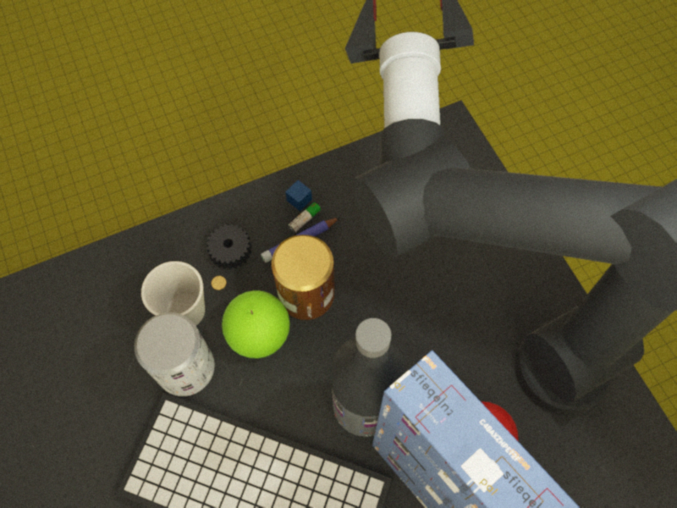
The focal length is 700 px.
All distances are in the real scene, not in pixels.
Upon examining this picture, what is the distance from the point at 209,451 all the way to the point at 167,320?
16.8 centimetres

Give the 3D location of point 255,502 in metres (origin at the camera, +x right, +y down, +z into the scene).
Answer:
(-0.096, 0.287, 0.805)

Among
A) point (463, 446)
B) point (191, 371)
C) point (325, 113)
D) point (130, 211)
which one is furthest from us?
point (325, 113)

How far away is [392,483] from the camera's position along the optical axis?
2.717 ft

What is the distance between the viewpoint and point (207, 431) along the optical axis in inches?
33.14

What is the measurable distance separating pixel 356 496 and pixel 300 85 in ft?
4.232

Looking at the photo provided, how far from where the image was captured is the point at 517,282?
0.936 meters

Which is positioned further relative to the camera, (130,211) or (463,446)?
(130,211)

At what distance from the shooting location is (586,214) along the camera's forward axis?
1.831 ft

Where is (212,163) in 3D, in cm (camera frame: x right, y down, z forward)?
(-31.8, -22.8, 175.9)

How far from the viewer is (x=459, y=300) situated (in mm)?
926

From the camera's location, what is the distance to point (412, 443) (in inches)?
25.17

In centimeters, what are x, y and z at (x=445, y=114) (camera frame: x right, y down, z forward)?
(16.2, -21.0, 105.1)

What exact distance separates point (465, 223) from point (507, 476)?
218 mm

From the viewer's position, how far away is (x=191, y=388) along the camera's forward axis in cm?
84.8

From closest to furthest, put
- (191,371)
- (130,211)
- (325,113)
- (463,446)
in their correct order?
(463,446)
(191,371)
(130,211)
(325,113)

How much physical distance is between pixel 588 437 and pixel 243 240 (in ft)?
1.656

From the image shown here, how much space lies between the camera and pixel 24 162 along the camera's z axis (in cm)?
176.5

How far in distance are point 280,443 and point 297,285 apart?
19.2cm

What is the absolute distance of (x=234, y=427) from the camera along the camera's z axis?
33.21 inches

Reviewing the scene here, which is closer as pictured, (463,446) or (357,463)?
(463,446)

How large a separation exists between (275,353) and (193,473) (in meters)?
0.176

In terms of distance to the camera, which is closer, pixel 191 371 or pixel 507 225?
pixel 507 225
